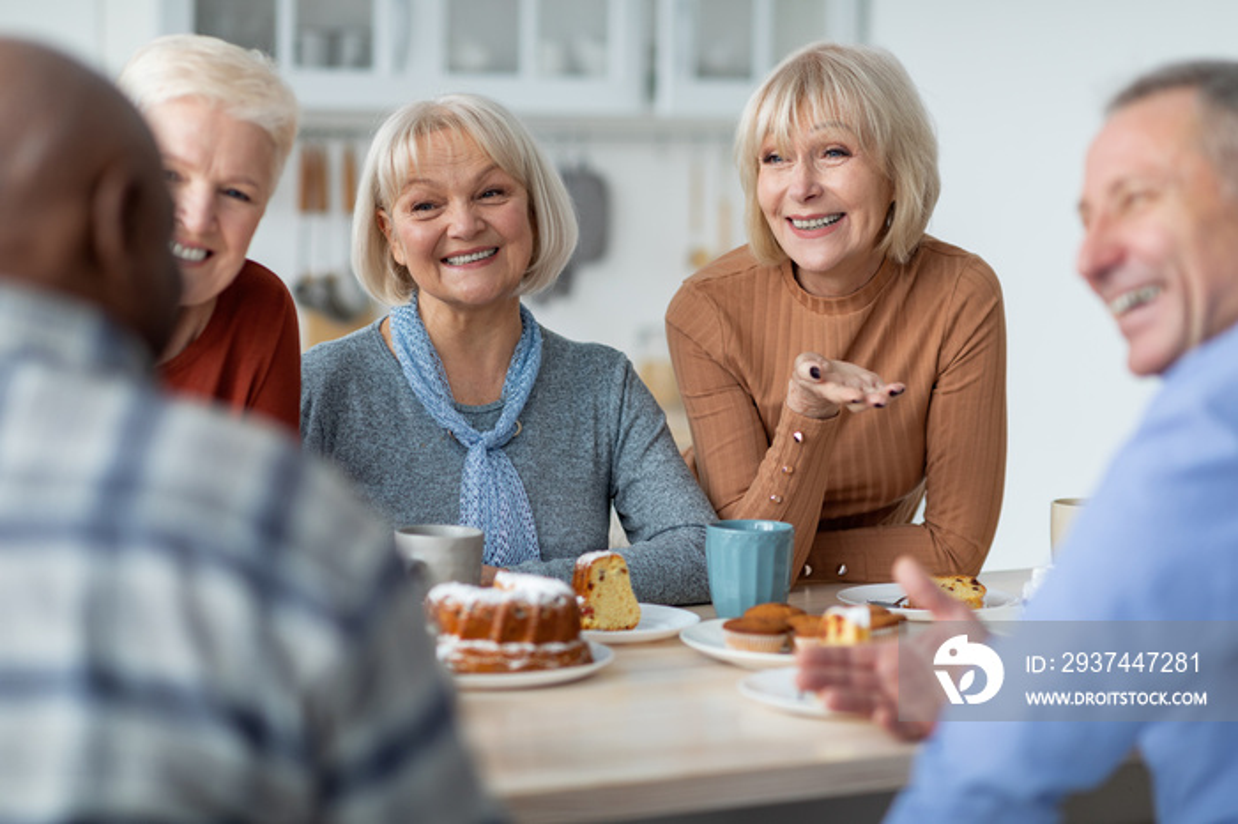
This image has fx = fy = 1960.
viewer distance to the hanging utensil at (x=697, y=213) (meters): 4.4
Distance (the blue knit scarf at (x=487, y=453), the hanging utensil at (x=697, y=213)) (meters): 2.1
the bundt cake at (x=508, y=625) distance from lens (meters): 1.8
